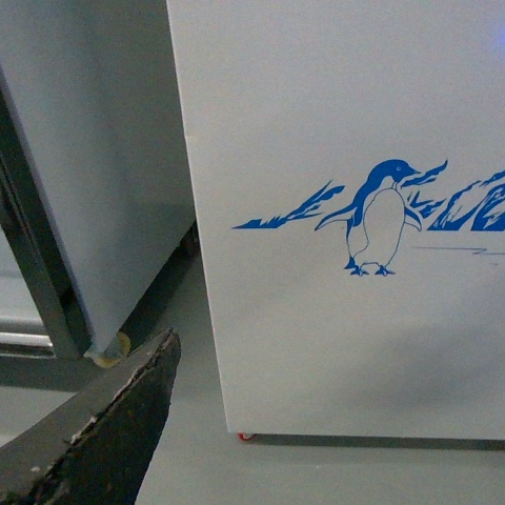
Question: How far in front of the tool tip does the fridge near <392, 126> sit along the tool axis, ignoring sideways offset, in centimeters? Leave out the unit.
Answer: 26.2

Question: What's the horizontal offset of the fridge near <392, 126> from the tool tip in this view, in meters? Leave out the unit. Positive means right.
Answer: 0.059

